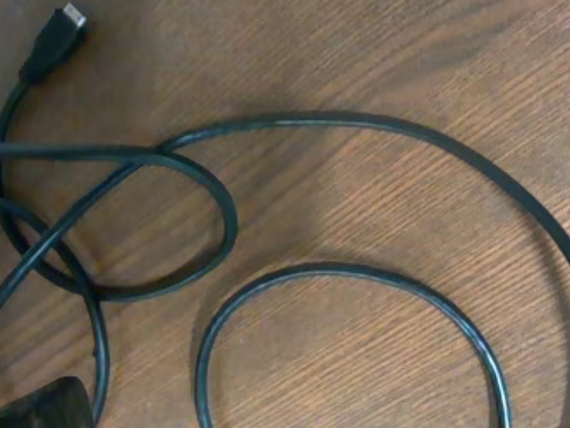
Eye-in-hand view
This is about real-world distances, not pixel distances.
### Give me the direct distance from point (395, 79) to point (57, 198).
18cm

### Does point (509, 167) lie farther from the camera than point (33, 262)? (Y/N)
N

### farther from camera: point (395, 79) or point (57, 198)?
point (57, 198)

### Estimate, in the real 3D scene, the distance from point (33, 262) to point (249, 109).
14cm

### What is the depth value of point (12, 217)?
31cm

